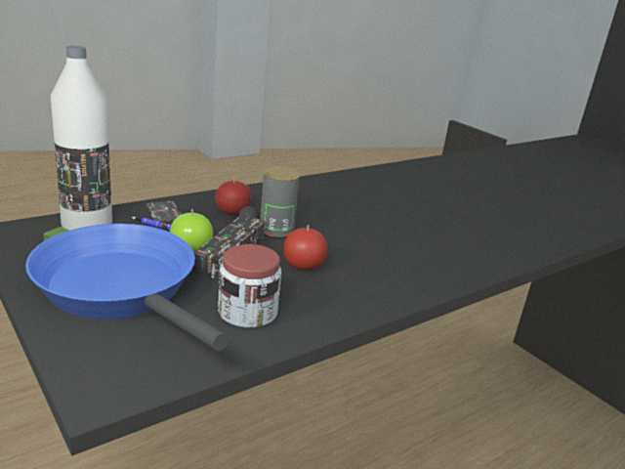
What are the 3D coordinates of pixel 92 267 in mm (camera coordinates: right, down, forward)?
(-350, 52, 945)

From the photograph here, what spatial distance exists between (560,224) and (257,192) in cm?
67.9

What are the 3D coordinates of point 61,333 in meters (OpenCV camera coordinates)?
(-0.335, 0.132, 0.792)

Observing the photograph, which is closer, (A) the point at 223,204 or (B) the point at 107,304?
(B) the point at 107,304

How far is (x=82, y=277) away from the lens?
3.004ft

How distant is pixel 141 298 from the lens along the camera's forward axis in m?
0.81

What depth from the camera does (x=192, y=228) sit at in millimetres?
989

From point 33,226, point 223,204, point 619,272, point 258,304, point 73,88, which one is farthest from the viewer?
point 619,272

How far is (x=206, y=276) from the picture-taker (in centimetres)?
96.6

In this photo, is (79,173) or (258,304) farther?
(79,173)

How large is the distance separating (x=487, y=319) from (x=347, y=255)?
1.78 metres

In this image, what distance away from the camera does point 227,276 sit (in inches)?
32.36

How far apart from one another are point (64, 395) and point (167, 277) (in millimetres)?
284

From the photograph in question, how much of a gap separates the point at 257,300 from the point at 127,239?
0.30 m

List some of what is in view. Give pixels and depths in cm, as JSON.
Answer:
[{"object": "pan", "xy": [118, 275], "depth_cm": 93.2}, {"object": "card", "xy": [163, 210], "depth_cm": 117.1}, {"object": "bottle", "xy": [81, 144], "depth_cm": 98.6}, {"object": "can", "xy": [279, 200], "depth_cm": 107.9}]

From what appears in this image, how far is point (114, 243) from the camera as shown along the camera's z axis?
39.15 inches

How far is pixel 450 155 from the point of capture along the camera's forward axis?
1715 mm

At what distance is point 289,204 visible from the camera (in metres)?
1.09
